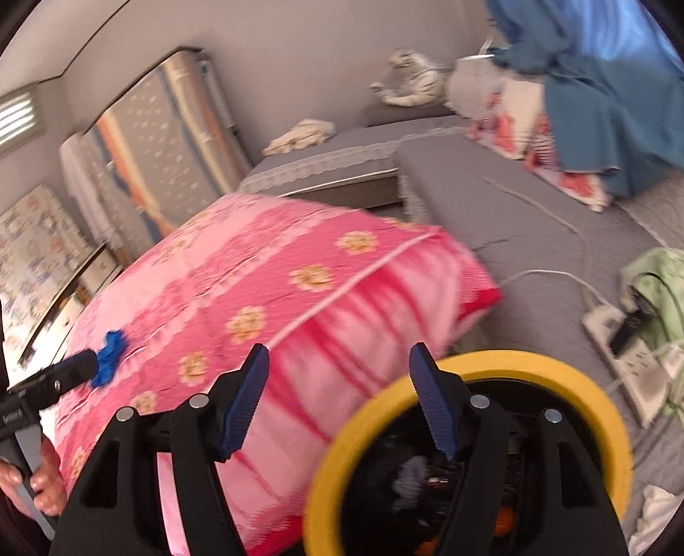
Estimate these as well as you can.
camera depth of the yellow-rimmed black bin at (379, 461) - 20 centimeters
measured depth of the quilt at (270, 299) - 30 centimeters
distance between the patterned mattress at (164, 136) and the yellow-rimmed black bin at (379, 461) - 238 centimeters
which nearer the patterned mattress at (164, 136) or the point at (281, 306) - The point at (281, 306)
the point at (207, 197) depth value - 195 centimeters
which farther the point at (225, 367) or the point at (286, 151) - The point at (286, 151)
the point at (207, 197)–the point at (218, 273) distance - 190 centimeters
